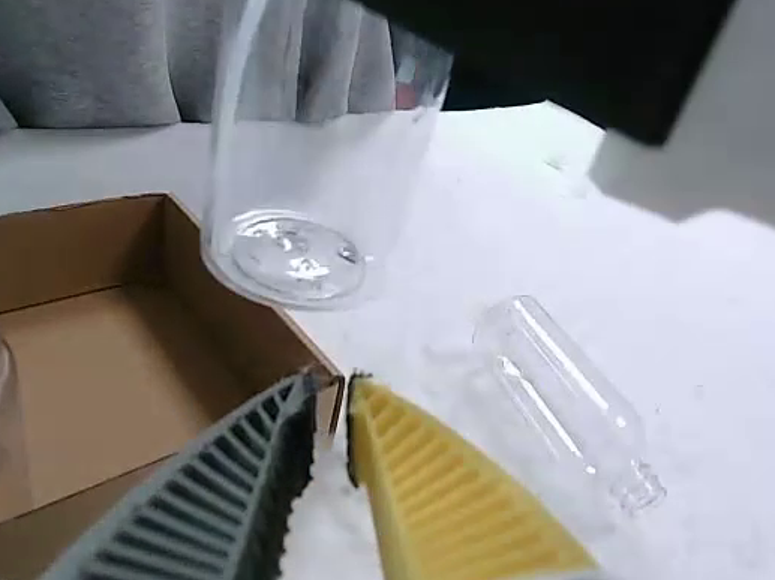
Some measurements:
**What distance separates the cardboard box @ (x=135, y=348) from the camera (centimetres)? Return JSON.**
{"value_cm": 33.9}

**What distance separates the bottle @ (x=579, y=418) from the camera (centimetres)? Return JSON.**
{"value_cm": 33.3}

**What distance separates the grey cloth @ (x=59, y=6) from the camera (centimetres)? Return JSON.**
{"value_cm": 42.5}

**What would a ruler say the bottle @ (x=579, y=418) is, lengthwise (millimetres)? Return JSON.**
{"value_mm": 130}

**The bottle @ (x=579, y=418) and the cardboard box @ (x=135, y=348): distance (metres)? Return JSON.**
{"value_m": 0.223}

